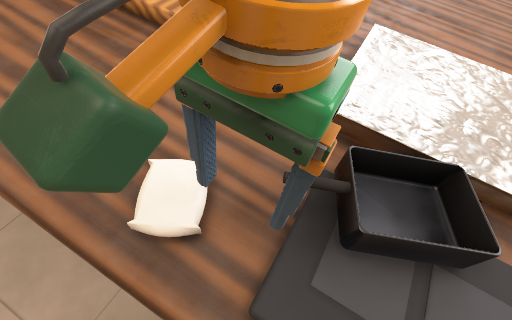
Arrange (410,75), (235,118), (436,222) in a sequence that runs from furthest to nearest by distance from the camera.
(410,75) → (436,222) → (235,118)

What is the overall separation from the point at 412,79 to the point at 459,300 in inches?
12.03

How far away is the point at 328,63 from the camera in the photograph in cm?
9.7

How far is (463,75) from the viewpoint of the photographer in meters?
0.42

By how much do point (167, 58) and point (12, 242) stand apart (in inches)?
48.90

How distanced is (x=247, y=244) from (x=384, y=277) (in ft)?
0.44

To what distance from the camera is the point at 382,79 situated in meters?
0.39

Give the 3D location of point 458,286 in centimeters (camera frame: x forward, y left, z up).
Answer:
(25.0, -19.4, -12.1)

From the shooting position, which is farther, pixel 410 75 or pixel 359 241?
pixel 410 75

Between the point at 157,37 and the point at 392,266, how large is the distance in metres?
0.28

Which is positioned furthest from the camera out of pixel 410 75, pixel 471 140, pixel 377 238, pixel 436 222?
pixel 410 75

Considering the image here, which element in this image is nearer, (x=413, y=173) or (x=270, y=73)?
(x=270, y=73)

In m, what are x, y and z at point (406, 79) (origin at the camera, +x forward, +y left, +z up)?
(0.401, -0.231, 0.124)

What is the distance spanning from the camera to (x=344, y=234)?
0.25 meters

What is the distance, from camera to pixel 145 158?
6.8 cm

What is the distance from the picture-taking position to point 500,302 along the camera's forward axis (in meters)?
0.24

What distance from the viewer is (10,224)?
3.140 feet

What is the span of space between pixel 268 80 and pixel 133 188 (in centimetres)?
24.5

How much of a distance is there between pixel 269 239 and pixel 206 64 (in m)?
0.21

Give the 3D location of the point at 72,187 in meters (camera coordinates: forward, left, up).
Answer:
(0.055, 0.039, -0.006)

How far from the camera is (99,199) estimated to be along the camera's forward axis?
0.898ft

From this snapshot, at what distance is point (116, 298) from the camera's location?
0.86 meters

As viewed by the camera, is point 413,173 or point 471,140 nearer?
point 413,173
